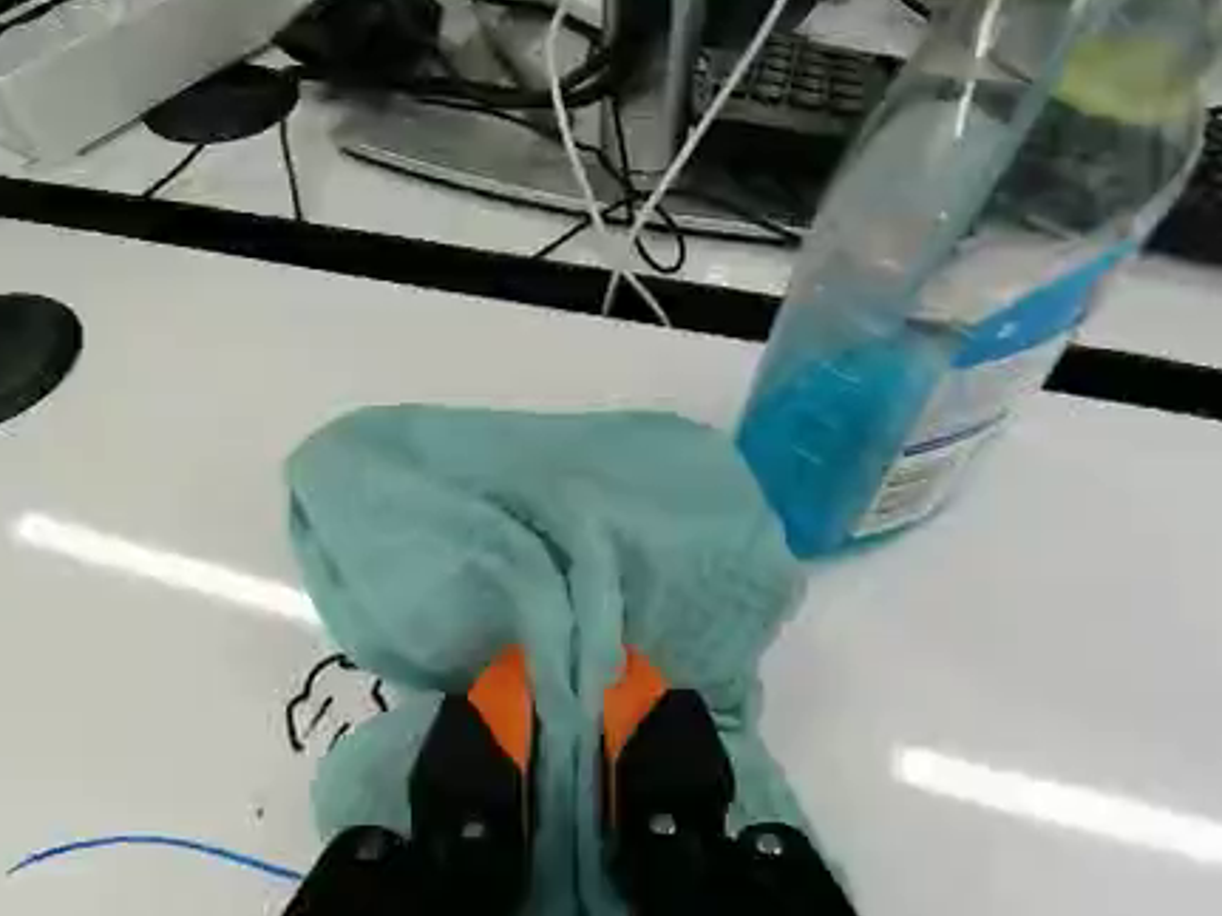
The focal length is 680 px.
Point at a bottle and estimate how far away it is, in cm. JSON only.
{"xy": [1024, 154], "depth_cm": 14.0}
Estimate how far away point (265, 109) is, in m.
0.394
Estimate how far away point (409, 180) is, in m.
0.361
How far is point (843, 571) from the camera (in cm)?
24.7
